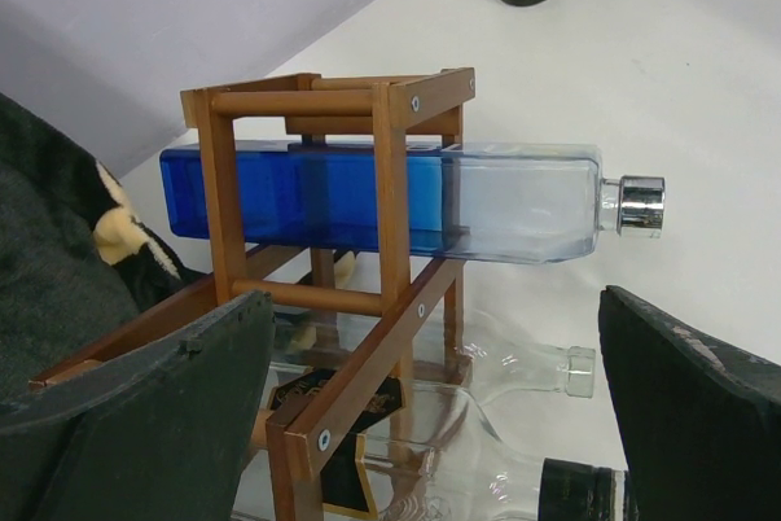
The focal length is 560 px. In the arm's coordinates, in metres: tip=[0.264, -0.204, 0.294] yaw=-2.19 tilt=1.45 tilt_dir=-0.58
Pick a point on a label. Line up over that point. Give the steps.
Label: at (346, 487)
Going straight down, the gripper lands at: (542, 470)
Gap right in the picture ≈ -0.071 m
Gap up in the picture ≈ -0.030 m
Picture right, in the arm's axes = (cos(yaw), sin(yaw)) = (cos(-2.19), sin(-2.19)) = (-0.580, -0.814)
Picture up, in the arm's axes = (-sin(yaw), cos(yaw)) = (0.814, -0.580)
Move = gap right * picture right + gap up * picture up = -0.071 * (-0.580, -0.814) + (-0.030) * (0.814, -0.580) = (0.017, 0.075) m
Goal = tip + move = (0.264, -0.204) + (0.017, 0.075) = (0.281, -0.129) m
Length of the move = sqrt(0.017^2 + 0.075^2) = 0.077 m
Lined up to begin with (within 0.02 m)? 0.077 >= 0.02, so no
